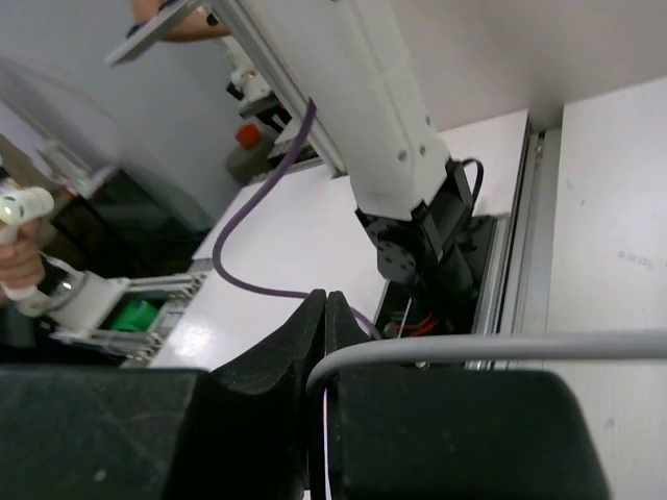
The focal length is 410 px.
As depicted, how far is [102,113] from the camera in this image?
2.363m

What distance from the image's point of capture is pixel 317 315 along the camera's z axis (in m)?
0.116

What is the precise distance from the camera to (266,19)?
218 millimetres

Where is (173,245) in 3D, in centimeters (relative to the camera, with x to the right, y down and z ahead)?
(-129.6, -1.3, 312.6)

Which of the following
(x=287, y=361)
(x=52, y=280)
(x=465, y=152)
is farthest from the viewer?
(x=52, y=280)

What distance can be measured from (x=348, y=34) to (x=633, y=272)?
11.51 inches

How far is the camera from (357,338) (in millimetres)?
97

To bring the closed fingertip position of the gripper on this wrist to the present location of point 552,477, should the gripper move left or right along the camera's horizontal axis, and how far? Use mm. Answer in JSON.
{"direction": "right", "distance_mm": 21}

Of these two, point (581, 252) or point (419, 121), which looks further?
point (581, 252)

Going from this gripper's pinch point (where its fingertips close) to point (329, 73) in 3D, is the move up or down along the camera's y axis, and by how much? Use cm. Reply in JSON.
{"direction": "up", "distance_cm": 11.6}

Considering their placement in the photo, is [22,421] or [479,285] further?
[479,285]

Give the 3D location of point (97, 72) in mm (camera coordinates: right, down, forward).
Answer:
(-1392, -992, 2296)

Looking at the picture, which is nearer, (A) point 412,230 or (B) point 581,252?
(A) point 412,230

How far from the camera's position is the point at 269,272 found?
2.056ft

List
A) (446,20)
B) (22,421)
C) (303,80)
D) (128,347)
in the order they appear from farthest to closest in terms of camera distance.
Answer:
(128,347), (446,20), (303,80), (22,421)

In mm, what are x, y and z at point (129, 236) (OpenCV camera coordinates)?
(-1520, -72, 2902)

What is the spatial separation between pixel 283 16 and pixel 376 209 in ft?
0.468

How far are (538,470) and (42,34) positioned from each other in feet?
9.291

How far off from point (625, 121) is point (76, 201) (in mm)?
2844

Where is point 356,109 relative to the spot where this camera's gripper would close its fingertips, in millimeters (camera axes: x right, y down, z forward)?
(14, -100, 93)

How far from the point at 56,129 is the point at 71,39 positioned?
507 millimetres

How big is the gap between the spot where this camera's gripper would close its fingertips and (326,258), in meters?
0.419

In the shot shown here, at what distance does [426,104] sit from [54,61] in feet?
7.929

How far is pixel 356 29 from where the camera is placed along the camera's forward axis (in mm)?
209

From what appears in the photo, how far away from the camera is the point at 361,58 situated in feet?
0.715

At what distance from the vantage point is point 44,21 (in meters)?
2.095

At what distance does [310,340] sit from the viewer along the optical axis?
0.312ft
